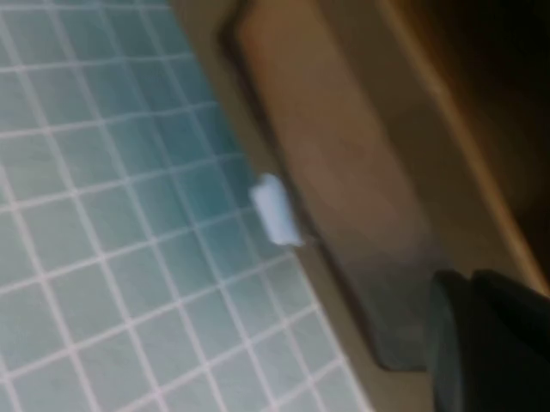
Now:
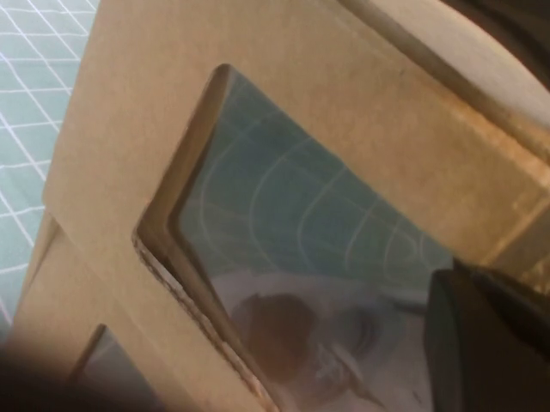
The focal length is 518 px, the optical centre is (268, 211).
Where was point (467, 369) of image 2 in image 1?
on the gripper
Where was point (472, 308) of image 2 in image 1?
on the gripper
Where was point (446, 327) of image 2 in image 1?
on the gripper
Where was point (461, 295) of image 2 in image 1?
on the gripper
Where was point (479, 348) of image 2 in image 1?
on the gripper
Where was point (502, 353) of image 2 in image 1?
on the gripper
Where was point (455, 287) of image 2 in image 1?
on the gripper
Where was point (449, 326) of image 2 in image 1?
on the gripper
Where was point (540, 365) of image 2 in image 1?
on the gripper
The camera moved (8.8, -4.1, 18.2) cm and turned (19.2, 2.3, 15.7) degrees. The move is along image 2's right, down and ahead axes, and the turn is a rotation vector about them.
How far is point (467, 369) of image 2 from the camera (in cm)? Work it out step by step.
Match in image 1: it moves with the camera, so can't triangulate
Estimated depth ~ 6.7 cm
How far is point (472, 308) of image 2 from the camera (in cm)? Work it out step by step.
Match in image 1: it moves with the camera, so can't triangulate
Estimated depth ~ 9.1 cm
